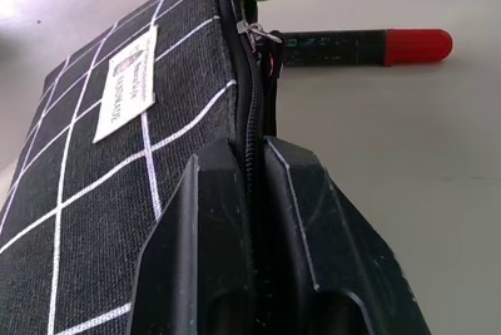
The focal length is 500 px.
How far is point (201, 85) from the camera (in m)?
0.136
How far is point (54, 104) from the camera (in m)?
0.217
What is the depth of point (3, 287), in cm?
14.0
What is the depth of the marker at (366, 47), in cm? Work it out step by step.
Real span ≈ 1.8 cm
Endpoints: (366, 30), (366, 64)
Apparent span = 64 − 30 = 34 px
Depth = focal length × real span / apparent span = 500 × 1.8 / 34 = 26.5 cm
